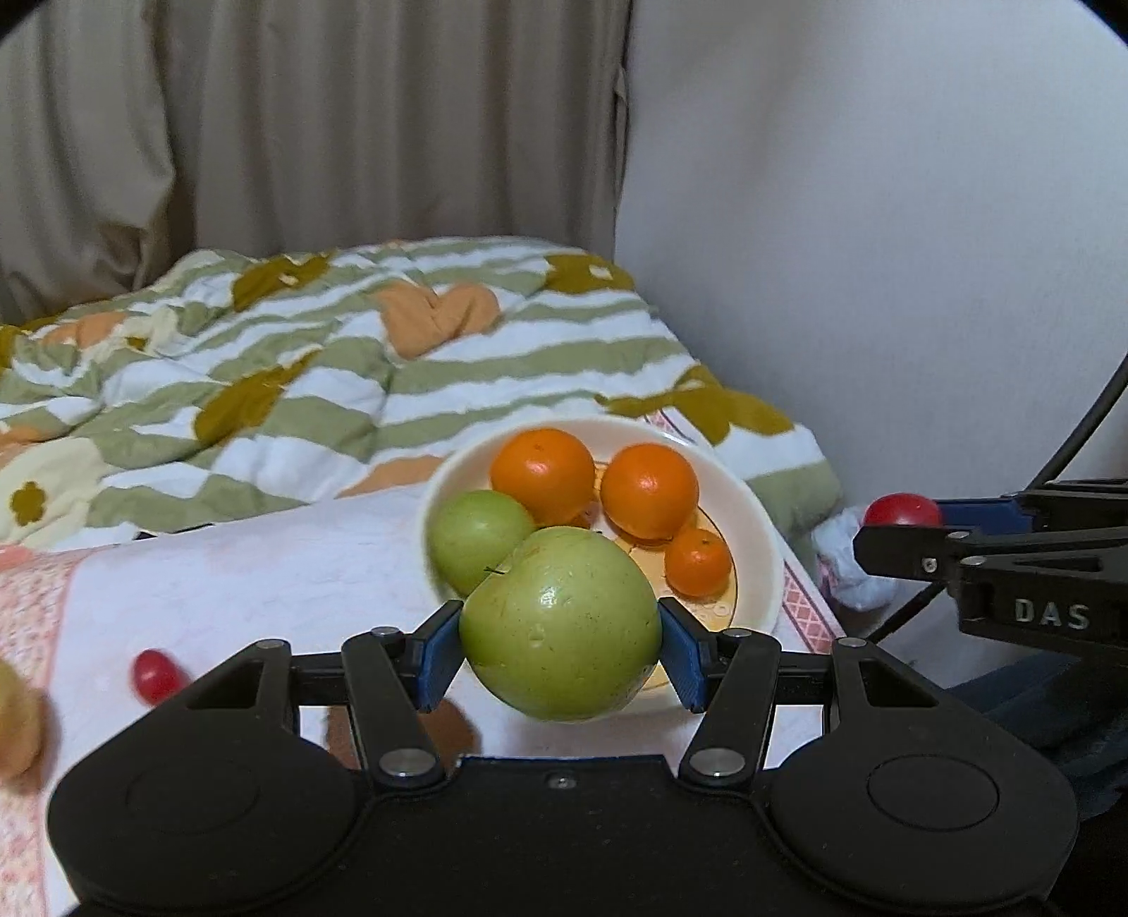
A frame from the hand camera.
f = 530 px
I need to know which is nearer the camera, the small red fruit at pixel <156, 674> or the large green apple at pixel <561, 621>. The large green apple.
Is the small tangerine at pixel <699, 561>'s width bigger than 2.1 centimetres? Yes
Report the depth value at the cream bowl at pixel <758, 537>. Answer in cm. It's 29.0 centimetres away.
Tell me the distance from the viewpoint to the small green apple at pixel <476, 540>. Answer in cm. The depth is 24.4 centimetres.
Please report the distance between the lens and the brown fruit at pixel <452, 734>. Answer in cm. 19.8 centimetres.
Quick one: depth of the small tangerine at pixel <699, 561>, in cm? The camera is 26.8 centimetres from the small tangerine at pixel <699, 561>.
